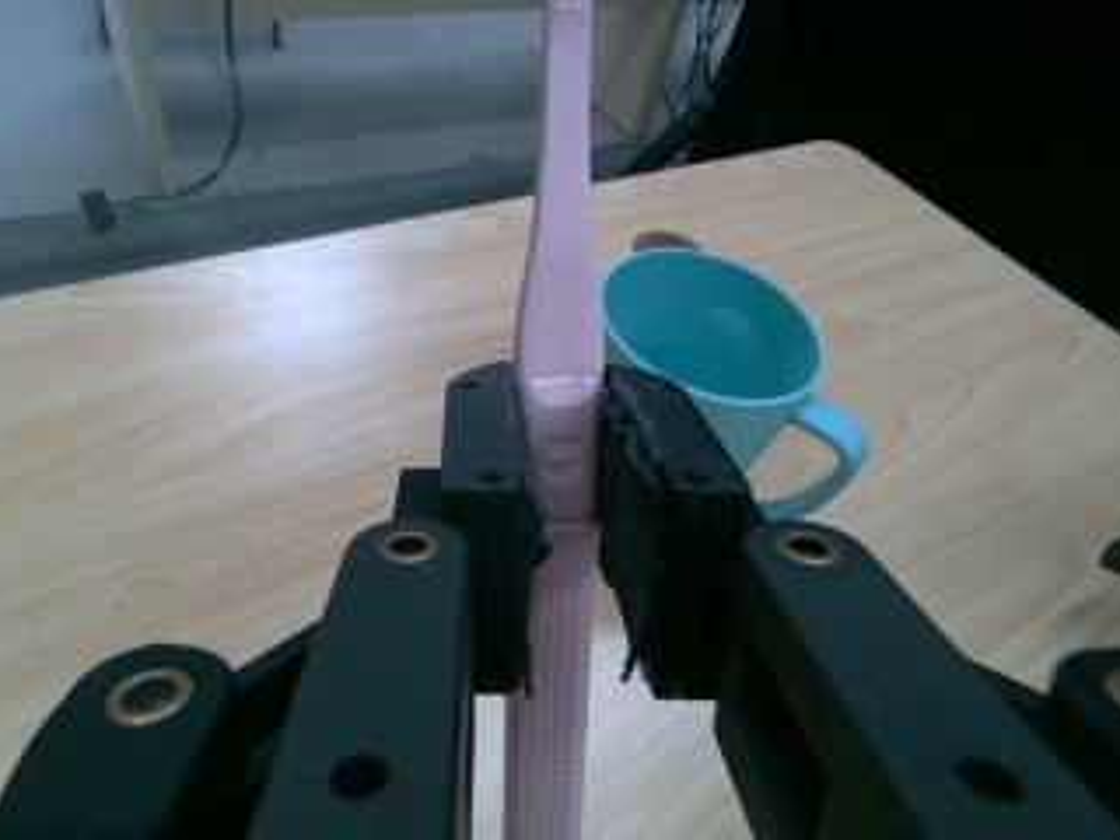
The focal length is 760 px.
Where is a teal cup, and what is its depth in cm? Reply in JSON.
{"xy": [708, 323], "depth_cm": 33.2}
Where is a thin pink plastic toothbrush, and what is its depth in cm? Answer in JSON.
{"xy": [558, 327], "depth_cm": 10.1}
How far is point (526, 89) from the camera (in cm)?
198.0
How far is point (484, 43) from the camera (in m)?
2.125
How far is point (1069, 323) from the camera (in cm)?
50.5
